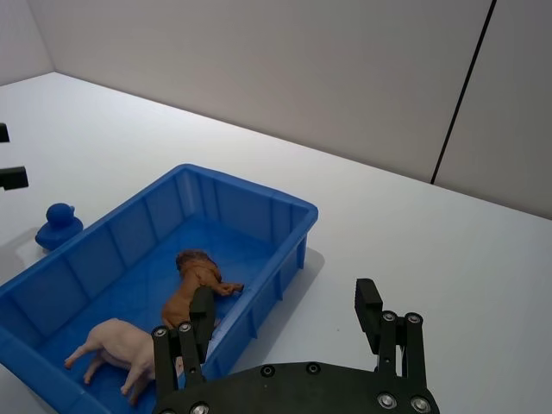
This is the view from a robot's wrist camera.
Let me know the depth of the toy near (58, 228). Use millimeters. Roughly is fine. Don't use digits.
Three hundred eighty-five millimetres
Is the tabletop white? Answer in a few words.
Yes, it is white.
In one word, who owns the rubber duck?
Unknown
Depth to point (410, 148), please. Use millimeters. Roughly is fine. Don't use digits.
Four hundred ninety millimetres
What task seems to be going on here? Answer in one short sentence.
A robot gripper seems to be moving toy figures into or out of a bin.
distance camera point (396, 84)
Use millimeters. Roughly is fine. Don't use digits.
Four hundred fifty-two millimetres
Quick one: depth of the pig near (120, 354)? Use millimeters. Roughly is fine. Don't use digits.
Two hundred fifty-seven millimetres
